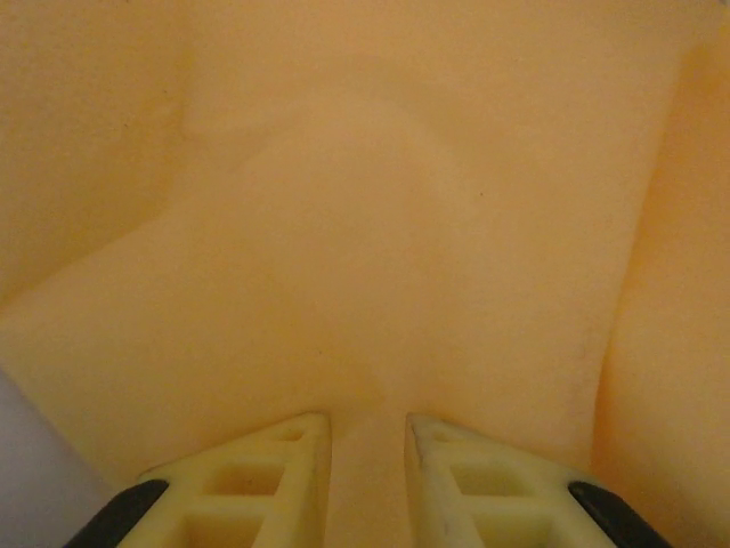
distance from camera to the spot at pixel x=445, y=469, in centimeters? 6.8cm.
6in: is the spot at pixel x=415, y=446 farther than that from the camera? No.
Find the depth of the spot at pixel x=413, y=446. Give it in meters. 0.080m.
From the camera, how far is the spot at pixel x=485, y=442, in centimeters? 7.6cm.
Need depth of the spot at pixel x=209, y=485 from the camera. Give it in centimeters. 6.6cm.
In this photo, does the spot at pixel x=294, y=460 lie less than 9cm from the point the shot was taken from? Yes.
